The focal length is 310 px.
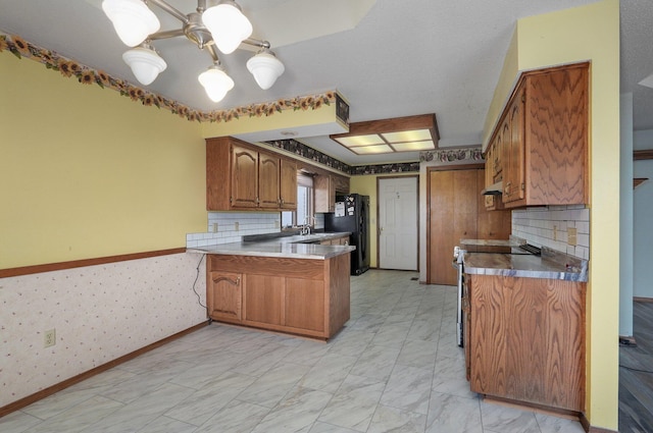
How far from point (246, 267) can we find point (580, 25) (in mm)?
3182

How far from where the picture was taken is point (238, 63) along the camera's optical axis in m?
2.33

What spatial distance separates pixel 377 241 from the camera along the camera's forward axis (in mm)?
6844

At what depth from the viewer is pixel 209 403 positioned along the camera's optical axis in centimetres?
203

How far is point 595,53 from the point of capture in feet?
5.49

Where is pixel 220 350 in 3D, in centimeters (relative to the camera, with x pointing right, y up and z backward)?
(-97, -123, -284)

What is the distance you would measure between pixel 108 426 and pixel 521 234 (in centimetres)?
425

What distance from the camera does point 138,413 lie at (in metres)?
1.94

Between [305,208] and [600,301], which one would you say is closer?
[600,301]

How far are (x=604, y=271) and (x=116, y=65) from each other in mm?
3535

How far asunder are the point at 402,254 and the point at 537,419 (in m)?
4.85

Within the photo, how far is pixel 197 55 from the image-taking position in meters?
2.25

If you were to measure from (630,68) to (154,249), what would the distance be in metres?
4.27

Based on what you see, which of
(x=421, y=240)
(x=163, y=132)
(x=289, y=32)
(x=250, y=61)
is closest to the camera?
(x=250, y=61)

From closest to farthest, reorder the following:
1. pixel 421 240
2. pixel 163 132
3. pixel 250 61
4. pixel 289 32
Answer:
1. pixel 250 61
2. pixel 289 32
3. pixel 163 132
4. pixel 421 240

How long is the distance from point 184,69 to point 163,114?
77cm

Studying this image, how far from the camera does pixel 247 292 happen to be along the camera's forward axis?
130 inches

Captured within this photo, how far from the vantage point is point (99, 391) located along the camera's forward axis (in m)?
2.19

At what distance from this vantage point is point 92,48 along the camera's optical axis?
215 centimetres

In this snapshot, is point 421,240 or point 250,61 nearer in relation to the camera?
point 250,61

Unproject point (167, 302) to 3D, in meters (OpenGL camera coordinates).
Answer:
(-1.57, -0.85, -3.06)

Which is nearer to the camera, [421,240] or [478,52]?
[478,52]

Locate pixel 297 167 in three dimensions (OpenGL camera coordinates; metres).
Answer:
(-0.44, 0.74, -4.69)
